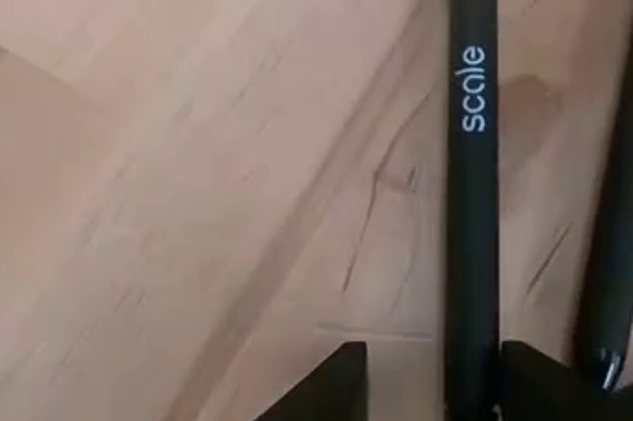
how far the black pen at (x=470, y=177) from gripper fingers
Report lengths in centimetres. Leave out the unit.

3

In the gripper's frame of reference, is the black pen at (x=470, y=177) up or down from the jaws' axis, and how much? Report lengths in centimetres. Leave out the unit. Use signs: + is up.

3

